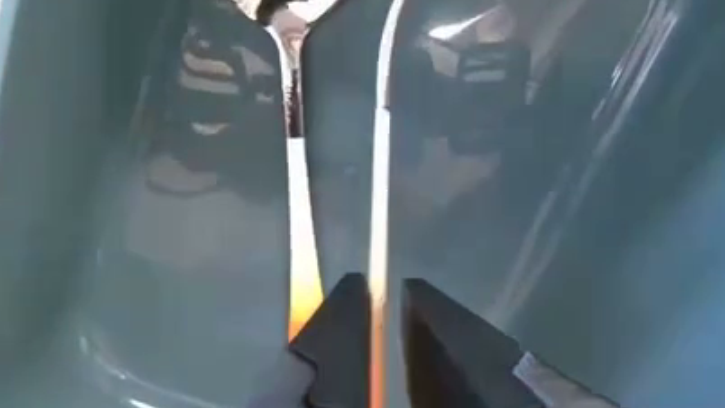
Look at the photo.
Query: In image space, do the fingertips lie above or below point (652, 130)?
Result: below
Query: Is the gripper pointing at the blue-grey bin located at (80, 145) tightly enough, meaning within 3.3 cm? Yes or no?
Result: no
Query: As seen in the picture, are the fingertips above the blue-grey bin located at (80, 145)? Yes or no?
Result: no
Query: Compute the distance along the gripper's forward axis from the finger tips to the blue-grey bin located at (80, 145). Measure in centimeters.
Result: 3.0 cm
